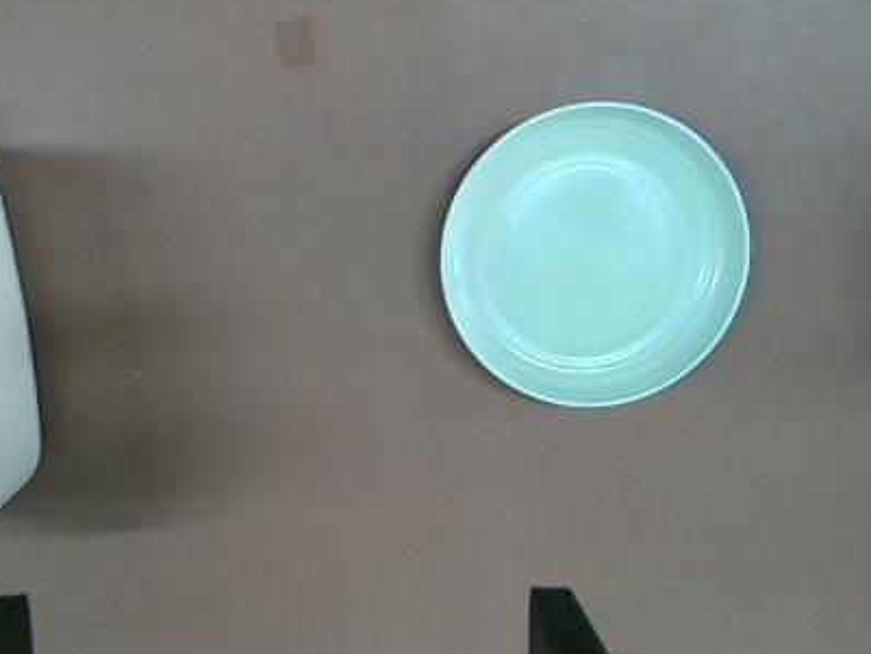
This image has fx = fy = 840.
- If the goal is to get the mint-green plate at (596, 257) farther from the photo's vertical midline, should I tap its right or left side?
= left
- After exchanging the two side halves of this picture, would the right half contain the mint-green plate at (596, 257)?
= no
